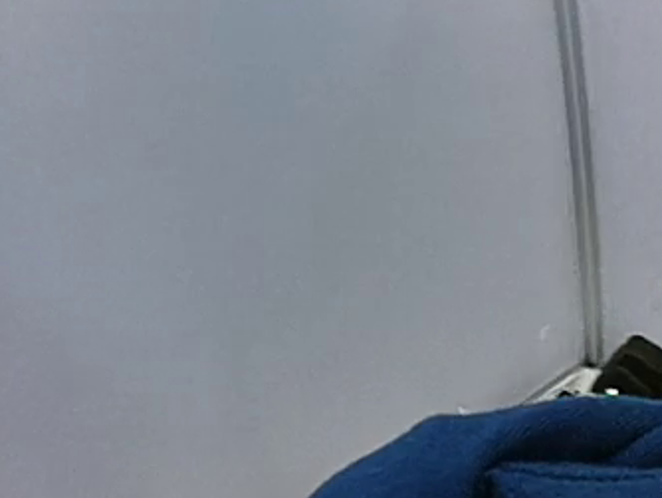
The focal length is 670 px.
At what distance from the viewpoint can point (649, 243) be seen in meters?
0.949

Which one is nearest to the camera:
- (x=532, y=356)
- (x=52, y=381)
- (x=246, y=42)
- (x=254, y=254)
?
(x=52, y=381)

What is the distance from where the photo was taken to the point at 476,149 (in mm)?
891

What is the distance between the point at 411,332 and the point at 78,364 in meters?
0.431

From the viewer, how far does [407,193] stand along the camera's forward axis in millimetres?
842

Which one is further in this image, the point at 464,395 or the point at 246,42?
the point at 464,395

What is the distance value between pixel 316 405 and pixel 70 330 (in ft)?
1.047

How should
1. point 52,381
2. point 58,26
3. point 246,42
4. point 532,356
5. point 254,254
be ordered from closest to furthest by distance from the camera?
1. point 58,26
2. point 52,381
3. point 246,42
4. point 254,254
5. point 532,356

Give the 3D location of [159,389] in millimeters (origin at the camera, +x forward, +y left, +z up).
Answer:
(712, 189, -154)

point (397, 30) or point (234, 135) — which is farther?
point (397, 30)

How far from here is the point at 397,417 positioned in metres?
0.895

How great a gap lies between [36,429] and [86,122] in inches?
12.49

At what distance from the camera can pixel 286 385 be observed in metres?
0.795

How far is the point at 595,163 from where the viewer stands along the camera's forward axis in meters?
0.994

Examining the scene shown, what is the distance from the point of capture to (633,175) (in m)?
0.938

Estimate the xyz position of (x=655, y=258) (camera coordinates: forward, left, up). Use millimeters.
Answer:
(950, -498, -22)

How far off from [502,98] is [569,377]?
0.481m

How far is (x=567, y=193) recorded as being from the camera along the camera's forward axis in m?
1.011

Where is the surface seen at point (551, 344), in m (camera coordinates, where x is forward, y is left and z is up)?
(1.049, -0.358, -0.160)

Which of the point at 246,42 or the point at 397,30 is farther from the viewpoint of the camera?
the point at 397,30

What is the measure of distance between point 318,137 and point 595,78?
0.469m

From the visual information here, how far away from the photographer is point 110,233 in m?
0.657

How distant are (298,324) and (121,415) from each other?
0.761 feet
